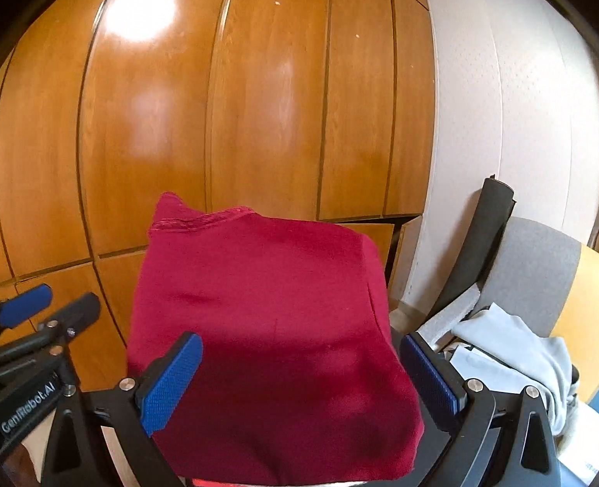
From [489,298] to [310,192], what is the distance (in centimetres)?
85.6

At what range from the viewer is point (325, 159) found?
2.623ft

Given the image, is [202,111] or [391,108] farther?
[391,108]

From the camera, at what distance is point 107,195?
18.35 inches

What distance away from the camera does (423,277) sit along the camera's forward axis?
4.572 feet

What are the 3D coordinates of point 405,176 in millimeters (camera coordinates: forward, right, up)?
(1083, 531, 347)

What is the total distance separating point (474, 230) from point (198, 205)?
1140 millimetres

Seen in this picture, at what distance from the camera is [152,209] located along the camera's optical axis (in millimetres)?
555

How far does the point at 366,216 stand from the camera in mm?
1012

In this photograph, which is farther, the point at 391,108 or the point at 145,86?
the point at 391,108

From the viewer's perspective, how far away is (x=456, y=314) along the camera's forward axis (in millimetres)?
663

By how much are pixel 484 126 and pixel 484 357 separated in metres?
1.11

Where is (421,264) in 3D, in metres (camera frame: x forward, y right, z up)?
(1.394, 0.786, -0.122)

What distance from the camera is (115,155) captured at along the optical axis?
445 mm

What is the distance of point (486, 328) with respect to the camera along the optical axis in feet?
1.91

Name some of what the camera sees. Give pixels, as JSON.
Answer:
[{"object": "folded red garment", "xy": [270, 332]}]

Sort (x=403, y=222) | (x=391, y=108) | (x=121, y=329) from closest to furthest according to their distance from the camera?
1. (x=121, y=329)
2. (x=391, y=108)
3. (x=403, y=222)

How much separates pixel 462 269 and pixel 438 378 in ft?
3.70
